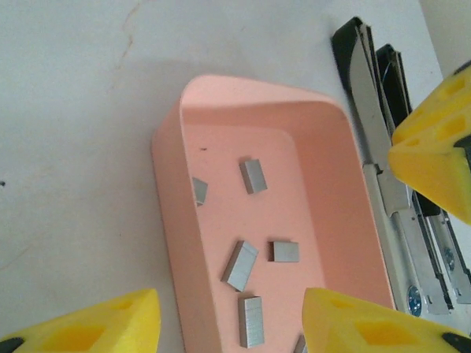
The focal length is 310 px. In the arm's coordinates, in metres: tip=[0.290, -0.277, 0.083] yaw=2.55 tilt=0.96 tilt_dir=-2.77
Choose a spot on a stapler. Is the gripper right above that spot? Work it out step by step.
Stapler: pixel (372, 126)
Spot straight below the gripper: (144, 296)
Offset right in the picture ≈ 0.200 m
Offset up in the picture ≈ 0.140 m
Picture right, in the arm's axes = (cos(yaw), sin(yaw)) = (cos(2.55), sin(2.55)) = (-0.830, 0.558)
Picture up, in the arm's axes = (-sin(yaw), cos(yaw)) = (-0.558, -0.830)
Move = offset right × picture right + offset up × picture up = 0.200 × (-0.830, 0.558) + 0.140 × (-0.558, -0.830) = (-0.244, -0.005) m
New position = tip + move = (0.290, -0.277) + (-0.244, -0.005) = (0.046, -0.282) m
Length of the move = √((-0.244)² + (-0.005)²) = 0.244 m
Lined up (within 0.02 m)? 0.244 ≥ 0.02, so no
